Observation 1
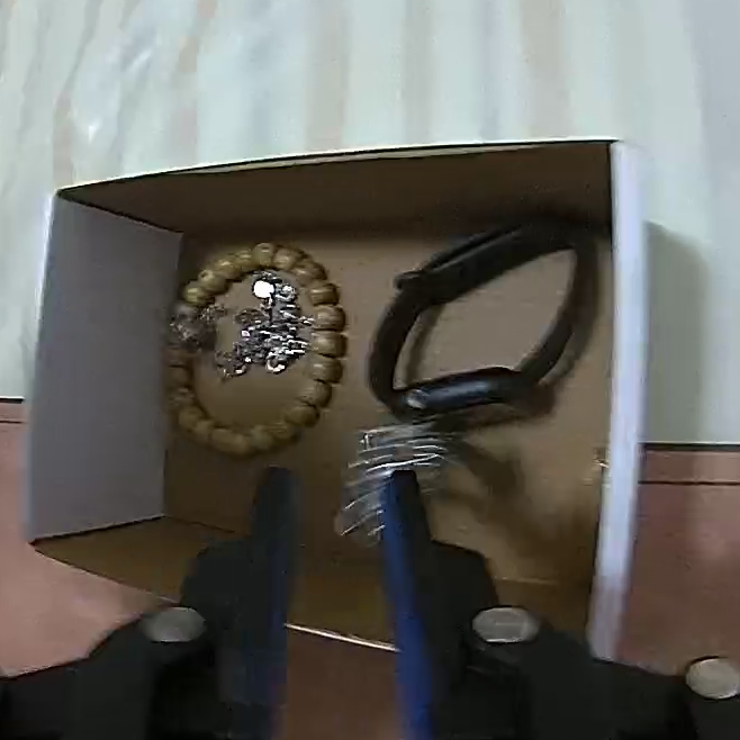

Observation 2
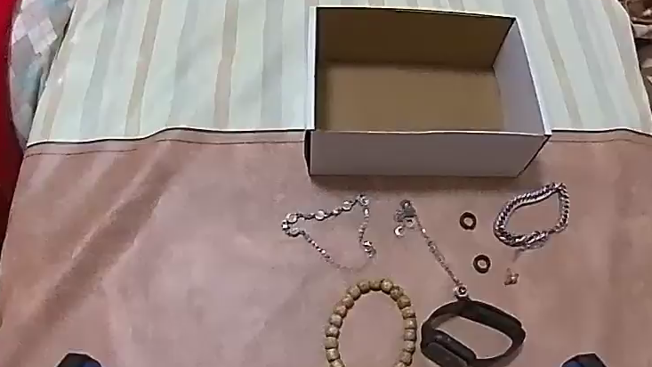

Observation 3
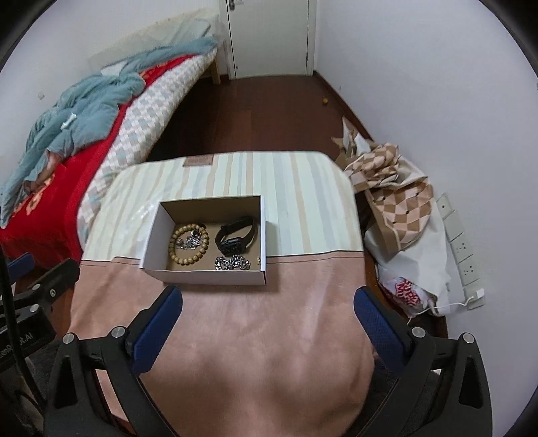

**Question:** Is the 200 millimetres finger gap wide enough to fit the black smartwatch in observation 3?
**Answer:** yes

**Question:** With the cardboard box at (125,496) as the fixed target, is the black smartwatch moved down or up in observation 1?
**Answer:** down

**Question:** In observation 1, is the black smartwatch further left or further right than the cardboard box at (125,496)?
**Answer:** right

